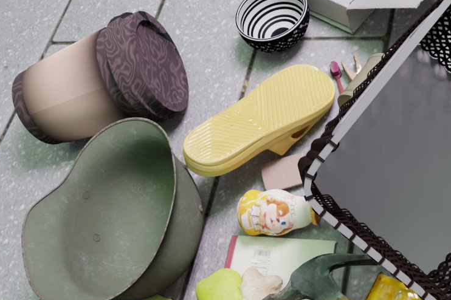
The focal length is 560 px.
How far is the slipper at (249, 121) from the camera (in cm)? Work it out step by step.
Edge pixels: (192, 172), (331, 79)
Physical size across the view ≈ 24.3 cm
Size in the image = √((331 - 192)² + (172 - 79)²) = 167 px
Depth = focal length · physical size / size in the image = 560 · 24.3 / 167 = 81.5 cm
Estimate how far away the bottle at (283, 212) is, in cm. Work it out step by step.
Edge pixels: (237, 217), (319, 217)
Physical size across the view ≈ 11.1 cm
Size in the image = 319 - 237 = 82 px
Depth = focal length · physical size / size in the image = 560 · 11.1 / 82 = 75.8 cm
